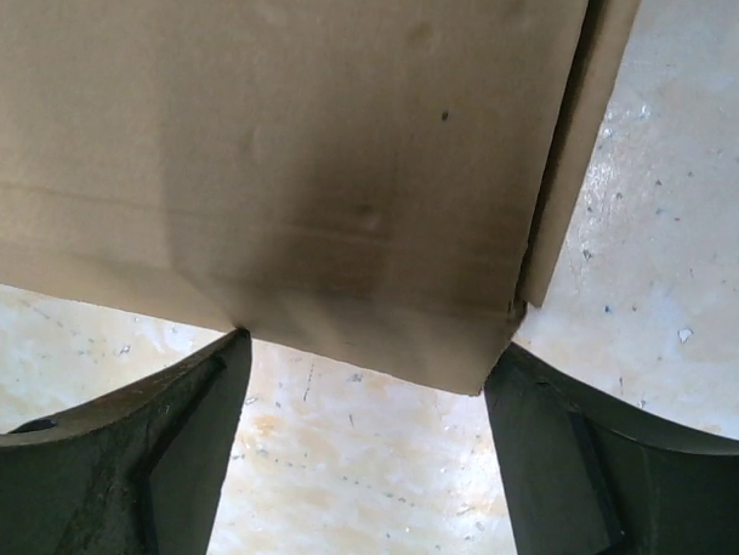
Out of the point at (677,169) and the point at (518,216), closest to the camera is the point at (518,216).
distance from the point at (518,216) to the point at (83,384) is roughly 220 millimeters
Seen from the camera, the point at (695,74) lies at a depth of 121 millimeters.
Measured from the camera, the closer of the point at (563,32) and the point at (83,384) is the point at (563,32).
Out of the point at (202,69) and the point at (129,286), closest to the camera is the point at (202,69).
